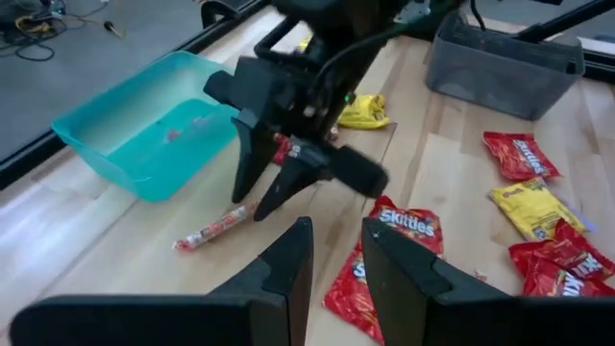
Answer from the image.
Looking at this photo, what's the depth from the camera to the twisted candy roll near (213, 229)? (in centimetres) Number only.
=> 30.5
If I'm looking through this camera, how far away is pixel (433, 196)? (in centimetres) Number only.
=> 35.4
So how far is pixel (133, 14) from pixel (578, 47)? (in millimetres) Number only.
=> 3069
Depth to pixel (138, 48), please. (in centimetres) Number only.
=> 224.1
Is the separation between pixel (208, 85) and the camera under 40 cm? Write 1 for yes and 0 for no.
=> 1
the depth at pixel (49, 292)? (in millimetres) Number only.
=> 265
